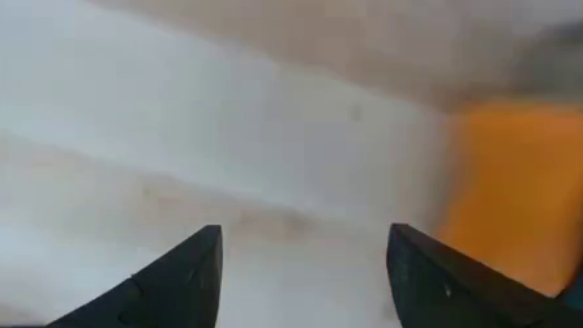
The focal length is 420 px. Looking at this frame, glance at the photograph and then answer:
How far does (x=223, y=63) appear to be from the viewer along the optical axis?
0.119 m

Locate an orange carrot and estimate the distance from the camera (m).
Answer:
[530, 188], 0.129 m

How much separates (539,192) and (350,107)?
62mm

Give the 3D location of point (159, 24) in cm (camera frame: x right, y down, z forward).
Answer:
(-3.6, -3.8, 11.5)

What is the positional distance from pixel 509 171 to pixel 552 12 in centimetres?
4.5

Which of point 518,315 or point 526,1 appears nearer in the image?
point 518,315

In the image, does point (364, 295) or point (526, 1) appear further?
point (364, 295)

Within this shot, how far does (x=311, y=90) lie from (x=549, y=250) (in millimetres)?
89

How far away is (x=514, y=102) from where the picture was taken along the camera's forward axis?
0.413ft

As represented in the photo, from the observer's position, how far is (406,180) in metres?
0.134

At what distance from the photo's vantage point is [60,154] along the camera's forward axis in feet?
0.420

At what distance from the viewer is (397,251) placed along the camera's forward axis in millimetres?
102

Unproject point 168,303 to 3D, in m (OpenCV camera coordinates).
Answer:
(-0.019, 0.022, 0.064)

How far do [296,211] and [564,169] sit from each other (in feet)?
0.259

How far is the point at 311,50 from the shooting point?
119 mm

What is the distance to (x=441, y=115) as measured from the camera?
0.127 metres

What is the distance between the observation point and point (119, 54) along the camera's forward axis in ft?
0.385

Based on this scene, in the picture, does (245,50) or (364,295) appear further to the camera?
(364,295)
